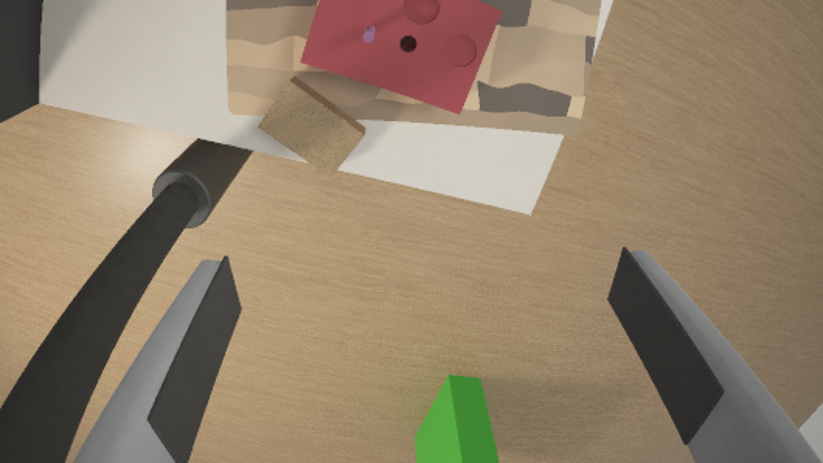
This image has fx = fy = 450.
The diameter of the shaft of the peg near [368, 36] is 10 mm.
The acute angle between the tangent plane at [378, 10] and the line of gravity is 90°.
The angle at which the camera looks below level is 59°.
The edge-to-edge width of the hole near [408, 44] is 18 mm.
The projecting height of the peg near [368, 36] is 63 mm.
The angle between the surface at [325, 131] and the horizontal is 0°.
